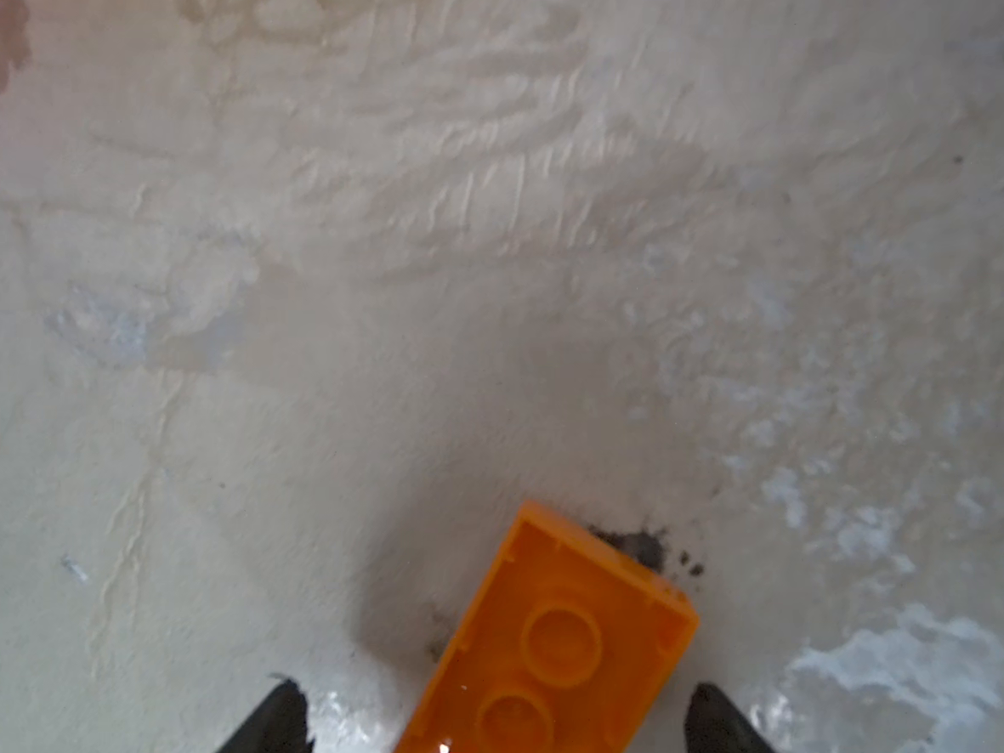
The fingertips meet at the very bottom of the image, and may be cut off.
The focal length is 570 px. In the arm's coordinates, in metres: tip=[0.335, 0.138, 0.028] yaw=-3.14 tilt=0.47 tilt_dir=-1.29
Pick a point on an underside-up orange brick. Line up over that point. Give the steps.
Underside-up orange brick: at (560, 634)
Going straight down, the gripper lands at: (499, 734)
Gap right in the image ≈ 0.010 m
Gap up in the image ≈ 0.016 m
Image right, in the arm's axes = (cos(yaw), sin(yaw)) = (cos(-3.14), sin(-3.14)) = (-1.000, -0.002)
Image up, in the arm's axes = (-sin(yaw), cos(yaw)) = (0.002, -1.000)
Move = gap right × image right + gap up × image up = 0.010 × (-1.000, -0.002) + 0.016 × (0.002, -1.000) = (-0.010, -0.016) m
New position = tip + move = (0.335, 0.138) + (-0.010, -0.016) = (0.325, 0.122) m
Length of the move = √((-0.010)² + (-0.016)²) = 0.019 m
Lined up before moving (within 0.02 m)? 0.019 < 0.02, so yes
